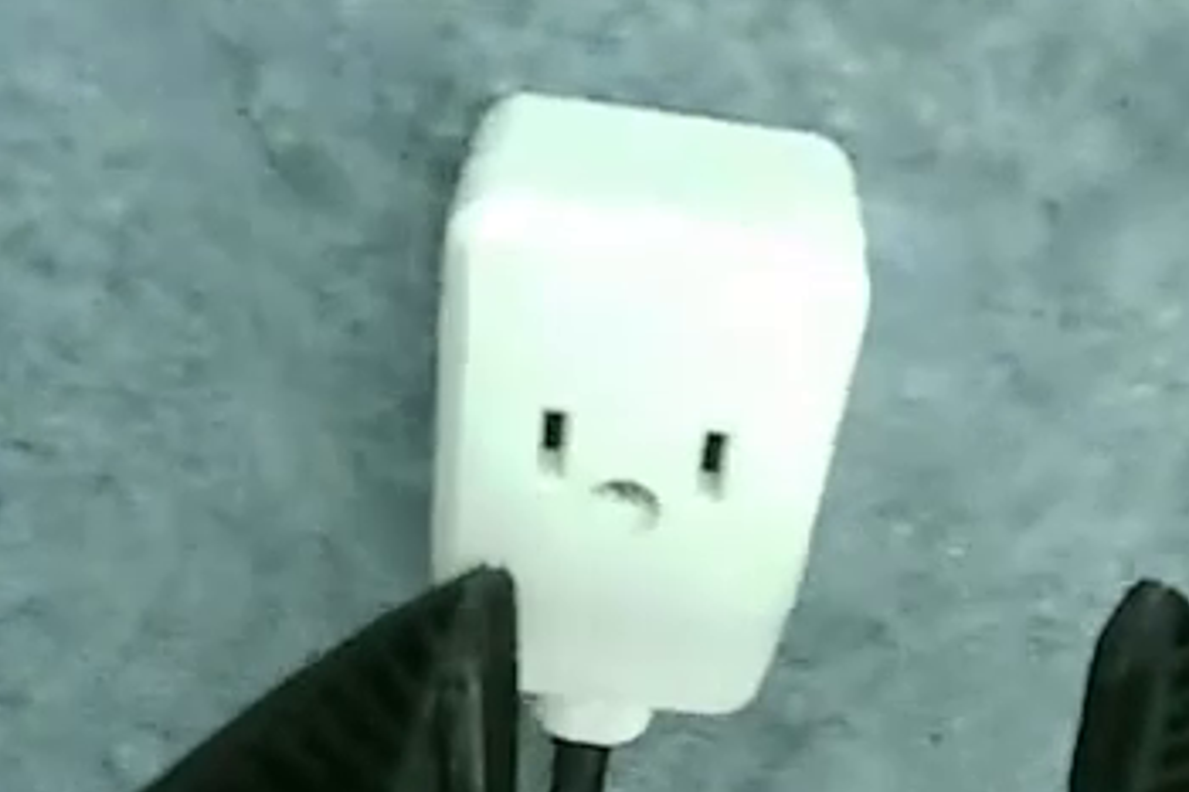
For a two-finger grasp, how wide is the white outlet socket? roughly 3.1 cm
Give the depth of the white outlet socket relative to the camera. roughly 11.6 cm
